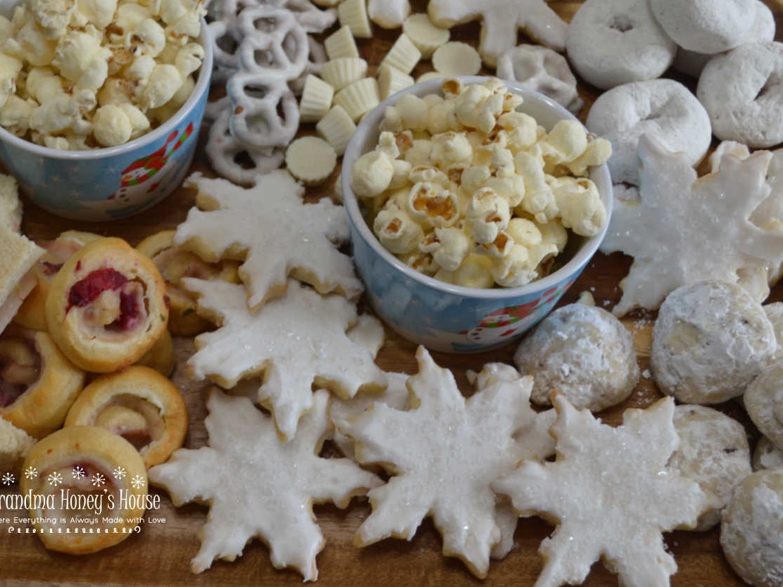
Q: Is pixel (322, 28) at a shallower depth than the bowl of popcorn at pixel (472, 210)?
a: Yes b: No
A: b
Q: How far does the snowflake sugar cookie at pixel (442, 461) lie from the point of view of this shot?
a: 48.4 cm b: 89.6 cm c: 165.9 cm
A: a
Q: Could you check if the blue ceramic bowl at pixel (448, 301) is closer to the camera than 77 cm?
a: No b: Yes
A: b
